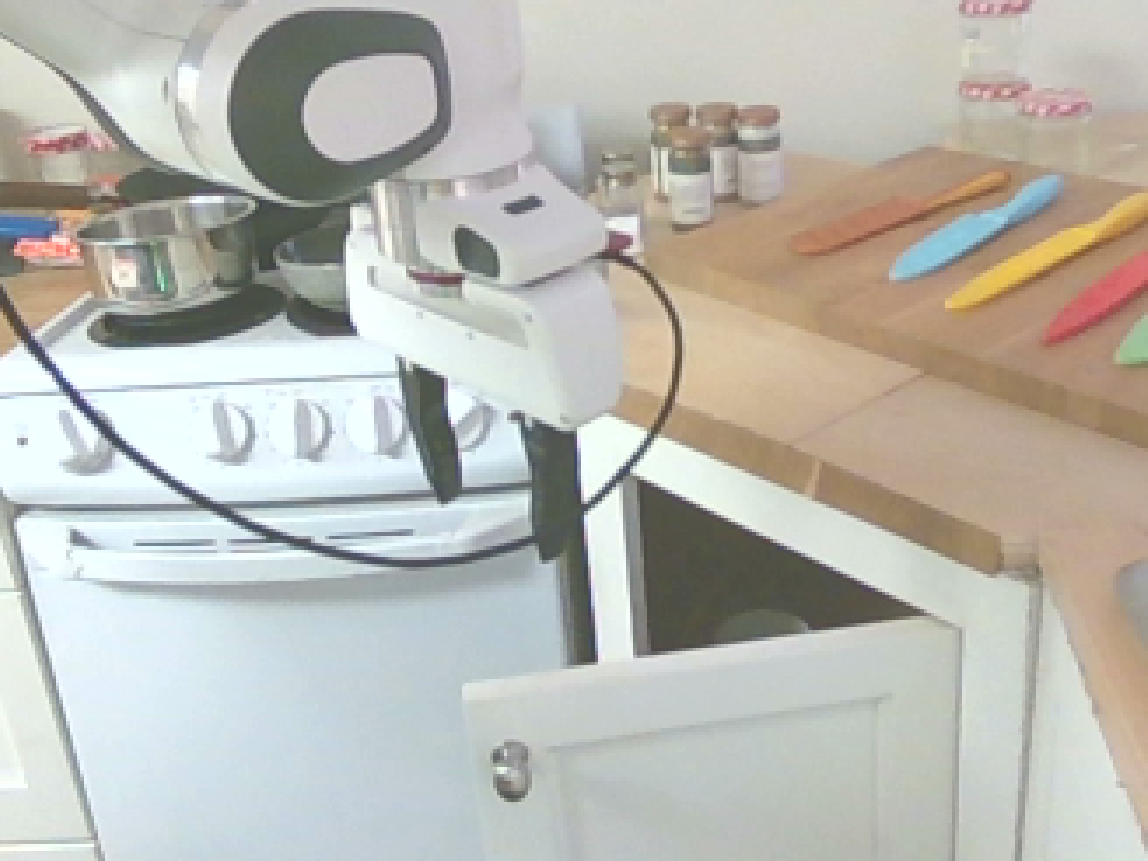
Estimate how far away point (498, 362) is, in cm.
71.3
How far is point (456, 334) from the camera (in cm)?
73.5
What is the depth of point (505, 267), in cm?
65.4
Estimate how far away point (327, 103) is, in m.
0.59
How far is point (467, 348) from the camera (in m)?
0.73
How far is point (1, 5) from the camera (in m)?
0.60
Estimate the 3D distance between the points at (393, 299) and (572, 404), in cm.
15.0
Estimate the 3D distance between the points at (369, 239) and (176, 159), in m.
0.14
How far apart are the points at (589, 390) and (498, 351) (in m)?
0.06
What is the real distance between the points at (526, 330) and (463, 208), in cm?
6.9
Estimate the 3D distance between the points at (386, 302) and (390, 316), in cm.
0.8
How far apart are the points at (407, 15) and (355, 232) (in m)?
0.19
